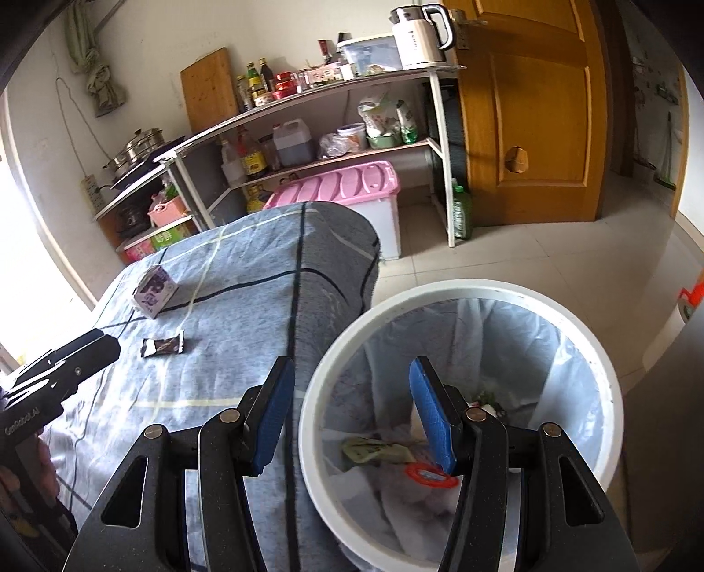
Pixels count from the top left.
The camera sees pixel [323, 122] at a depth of 111.4cm.
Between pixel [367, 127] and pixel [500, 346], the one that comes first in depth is pixel [500, 346].
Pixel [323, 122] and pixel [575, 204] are 131.4cm apart.
